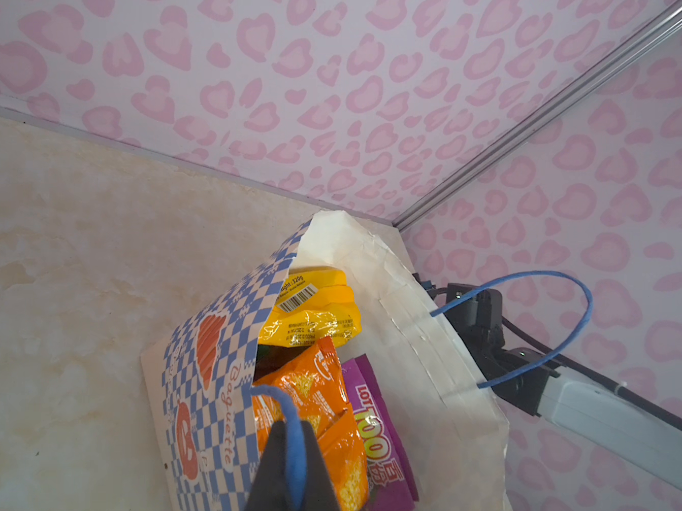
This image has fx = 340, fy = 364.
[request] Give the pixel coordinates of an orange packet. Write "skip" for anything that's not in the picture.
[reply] 320,399
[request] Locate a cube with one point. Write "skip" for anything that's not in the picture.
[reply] skip
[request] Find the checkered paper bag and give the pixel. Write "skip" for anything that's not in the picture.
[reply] 203,352
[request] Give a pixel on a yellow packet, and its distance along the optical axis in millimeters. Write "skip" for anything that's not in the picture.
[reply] 315,320, 327 millimeters
